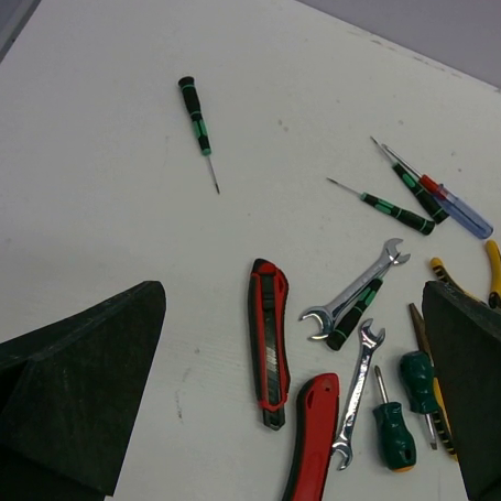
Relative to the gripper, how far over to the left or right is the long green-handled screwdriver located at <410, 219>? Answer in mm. Estimate: 130 millimeters right.
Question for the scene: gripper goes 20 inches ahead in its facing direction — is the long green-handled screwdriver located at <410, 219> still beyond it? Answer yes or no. no
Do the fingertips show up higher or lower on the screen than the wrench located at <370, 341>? The fingertips are higher in the picture.
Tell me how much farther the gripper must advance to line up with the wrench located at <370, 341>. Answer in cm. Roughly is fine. 12 centimeters ahead.
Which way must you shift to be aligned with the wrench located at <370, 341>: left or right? Right, judging by the image.
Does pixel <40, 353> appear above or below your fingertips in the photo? In the photo, pixel <40, 353> is below the fingertips.
